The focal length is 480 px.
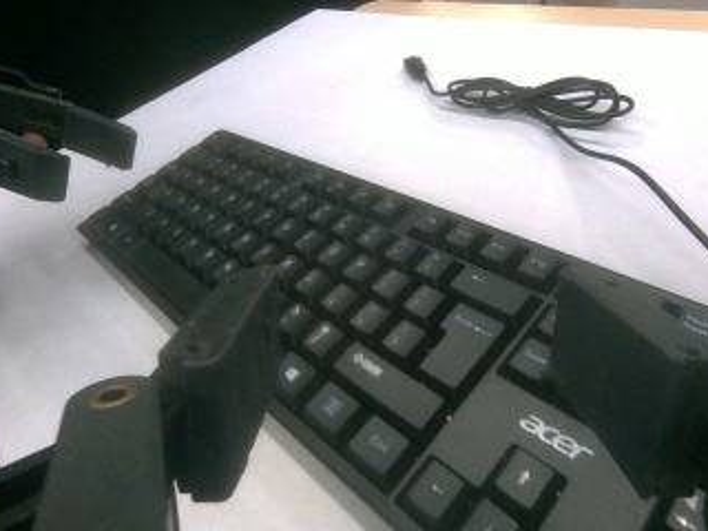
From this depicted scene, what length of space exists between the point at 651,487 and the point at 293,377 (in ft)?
0.462

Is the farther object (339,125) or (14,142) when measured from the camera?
(339,125)

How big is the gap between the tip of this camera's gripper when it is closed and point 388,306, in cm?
9.5

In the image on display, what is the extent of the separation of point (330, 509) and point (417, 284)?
95 millimetres

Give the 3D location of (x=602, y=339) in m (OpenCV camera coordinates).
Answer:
(0.043, 0.013, 0.081)

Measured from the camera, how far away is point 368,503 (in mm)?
154

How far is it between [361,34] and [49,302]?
394mm

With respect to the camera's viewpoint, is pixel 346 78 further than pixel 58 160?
Yes

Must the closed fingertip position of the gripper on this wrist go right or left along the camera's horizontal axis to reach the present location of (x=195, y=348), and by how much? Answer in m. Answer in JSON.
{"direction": "left", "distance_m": 0.036}

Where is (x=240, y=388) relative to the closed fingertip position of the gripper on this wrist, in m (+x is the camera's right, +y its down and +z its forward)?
(-0.031, 0.012, -0.037)

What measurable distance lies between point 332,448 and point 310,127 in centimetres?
28.1

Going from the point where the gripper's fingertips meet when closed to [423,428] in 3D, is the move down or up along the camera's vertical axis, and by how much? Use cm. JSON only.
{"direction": "down", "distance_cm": 4.9}

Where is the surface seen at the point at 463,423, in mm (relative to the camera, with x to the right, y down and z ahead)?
(37, 54, 162)

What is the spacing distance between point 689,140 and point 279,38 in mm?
458

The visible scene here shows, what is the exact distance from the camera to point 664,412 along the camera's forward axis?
0.066 meters

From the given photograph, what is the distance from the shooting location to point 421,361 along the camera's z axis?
7.23 inches

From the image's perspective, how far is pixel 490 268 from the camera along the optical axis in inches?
8.16

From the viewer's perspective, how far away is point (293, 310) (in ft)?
0.712

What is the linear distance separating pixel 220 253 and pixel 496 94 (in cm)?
22.4

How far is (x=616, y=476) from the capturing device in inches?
5.43

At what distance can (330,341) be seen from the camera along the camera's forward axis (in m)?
0.198

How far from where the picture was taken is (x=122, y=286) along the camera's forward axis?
0.969 ft

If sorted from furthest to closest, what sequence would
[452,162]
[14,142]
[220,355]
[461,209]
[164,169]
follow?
[164,169] > [452,162] > [461,209] > [14,142] > [220,355]

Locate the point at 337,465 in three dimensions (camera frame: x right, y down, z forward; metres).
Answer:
(-0.006, 0.069, 0.165)

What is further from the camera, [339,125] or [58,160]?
[339,125]

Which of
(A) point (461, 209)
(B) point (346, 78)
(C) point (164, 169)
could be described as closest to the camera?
(A) point (461, 209)

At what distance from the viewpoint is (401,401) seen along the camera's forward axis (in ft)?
0.563
